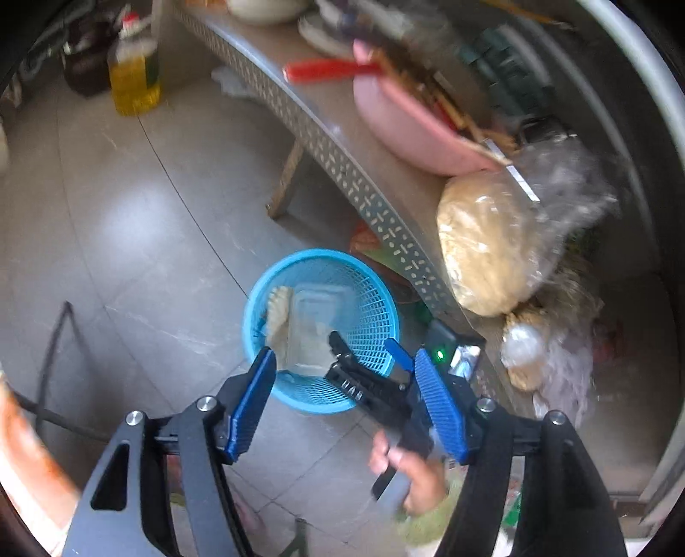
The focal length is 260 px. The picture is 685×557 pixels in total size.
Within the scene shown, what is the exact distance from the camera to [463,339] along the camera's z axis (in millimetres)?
208

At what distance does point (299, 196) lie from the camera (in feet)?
2.10

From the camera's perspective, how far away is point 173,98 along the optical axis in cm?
52.2

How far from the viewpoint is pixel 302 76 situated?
16.2cm

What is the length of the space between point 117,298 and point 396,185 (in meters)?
0.58

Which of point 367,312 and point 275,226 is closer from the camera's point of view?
point 367,312

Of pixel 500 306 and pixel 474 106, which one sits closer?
pixel 474 106

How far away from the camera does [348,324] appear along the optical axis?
1.713 ft

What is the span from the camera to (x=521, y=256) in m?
0.26

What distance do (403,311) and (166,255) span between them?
23.96 inches

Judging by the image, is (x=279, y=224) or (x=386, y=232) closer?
(x=386, y=232)

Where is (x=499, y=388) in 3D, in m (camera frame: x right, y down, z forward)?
(0.238, 0.150, 0.327)

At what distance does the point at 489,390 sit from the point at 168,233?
0.70 metres

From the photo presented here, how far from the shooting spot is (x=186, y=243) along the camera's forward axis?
0.50 m

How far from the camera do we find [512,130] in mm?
277

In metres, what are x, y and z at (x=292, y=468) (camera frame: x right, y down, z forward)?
(-0.118, 0.418, 0.502)

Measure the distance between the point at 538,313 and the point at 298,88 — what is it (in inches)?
18.56

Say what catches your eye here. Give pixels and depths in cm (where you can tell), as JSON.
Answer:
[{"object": "pink basin", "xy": [411, 128], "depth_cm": 23.9}, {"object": "dark jug", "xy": [84, 65]}, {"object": "wooden leg", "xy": [286, 180], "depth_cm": 44.7}]
